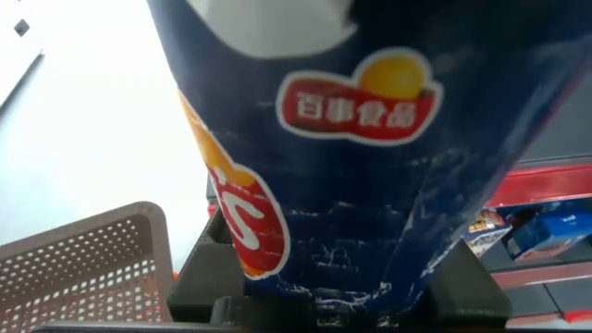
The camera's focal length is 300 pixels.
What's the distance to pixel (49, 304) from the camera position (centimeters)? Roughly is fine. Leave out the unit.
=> 36
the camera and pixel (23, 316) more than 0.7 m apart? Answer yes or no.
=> No.
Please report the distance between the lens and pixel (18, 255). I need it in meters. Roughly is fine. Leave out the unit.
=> 0.33
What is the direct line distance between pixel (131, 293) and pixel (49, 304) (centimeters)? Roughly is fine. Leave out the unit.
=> 10
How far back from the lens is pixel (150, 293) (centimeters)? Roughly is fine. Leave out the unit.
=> 37
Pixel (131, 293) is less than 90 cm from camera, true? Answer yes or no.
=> Yes.
